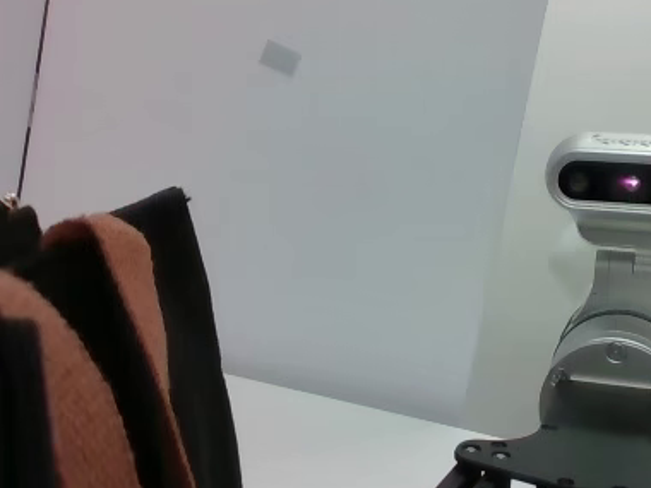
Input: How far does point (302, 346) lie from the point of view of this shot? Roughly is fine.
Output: Approx. 88 cm.
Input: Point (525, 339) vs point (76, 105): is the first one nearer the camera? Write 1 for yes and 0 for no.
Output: 0
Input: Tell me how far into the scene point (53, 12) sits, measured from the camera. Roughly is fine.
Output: Approx. 87 cm.
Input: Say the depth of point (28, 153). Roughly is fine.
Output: Approx. 89 cm.
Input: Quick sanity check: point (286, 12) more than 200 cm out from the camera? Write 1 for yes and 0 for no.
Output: 0
